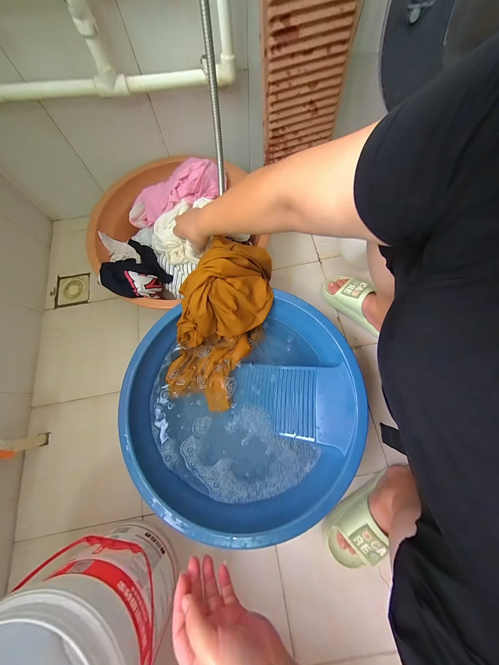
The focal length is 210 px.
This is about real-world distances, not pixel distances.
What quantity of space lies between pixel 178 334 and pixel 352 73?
30.61 inches

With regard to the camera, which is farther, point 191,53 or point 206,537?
point 191,53

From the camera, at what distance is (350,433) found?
1.365ft

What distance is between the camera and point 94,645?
0.865 feet

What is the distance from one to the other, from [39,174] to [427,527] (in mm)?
1163

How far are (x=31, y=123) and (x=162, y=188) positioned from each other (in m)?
0.341

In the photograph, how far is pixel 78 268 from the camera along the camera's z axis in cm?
73.7

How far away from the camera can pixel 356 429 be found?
0.416 metres

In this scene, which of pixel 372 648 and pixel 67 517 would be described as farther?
pixel 67 517

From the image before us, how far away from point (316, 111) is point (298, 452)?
2.654 feet

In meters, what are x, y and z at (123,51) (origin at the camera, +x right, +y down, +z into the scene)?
(-0.275, -0.611, 0.461)

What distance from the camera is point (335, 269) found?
678 mm

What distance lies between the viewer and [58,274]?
73.0cm

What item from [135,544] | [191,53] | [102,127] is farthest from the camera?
[102,127]

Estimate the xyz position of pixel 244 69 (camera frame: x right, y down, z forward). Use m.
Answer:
(-0.011, -0.631, 0.508)

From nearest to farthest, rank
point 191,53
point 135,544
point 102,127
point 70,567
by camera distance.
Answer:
point 70,567 < point 135,544 < point 191,53 < point 102,127

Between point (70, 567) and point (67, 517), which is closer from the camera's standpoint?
point (70, 567)

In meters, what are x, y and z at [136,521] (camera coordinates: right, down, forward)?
(-0.263, 0.441, 0.496)

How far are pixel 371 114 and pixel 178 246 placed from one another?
2.250 feet

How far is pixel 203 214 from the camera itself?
0.388 metres

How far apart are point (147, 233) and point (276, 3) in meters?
0.524

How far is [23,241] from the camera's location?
68.4 centimetres

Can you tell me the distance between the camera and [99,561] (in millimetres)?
364
